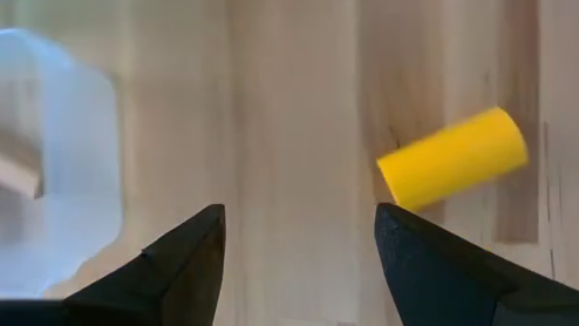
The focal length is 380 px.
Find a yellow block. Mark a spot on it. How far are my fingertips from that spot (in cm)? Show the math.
Where the fingertips would meet: pixel (306, 223), depth ~ 11.0 cm
Yellow block: pixel (475, 149), depth ~ 16.8 cm
Ahead = object depth - fingertip depth = 16.8 - 11.0 = 5.8 cm
Right of the fingertips ~ 8.1 cm
Down from the fingertips ~ -2.2 cm
Total distance = sqrt(ahead**2 + right**2 + down**2) = sqrt(5.8**2 + 8.1**2 + (-2.2)**2) = 10.2 cm
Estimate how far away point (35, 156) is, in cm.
25.0
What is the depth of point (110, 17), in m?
0.23
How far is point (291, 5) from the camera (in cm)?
20.9
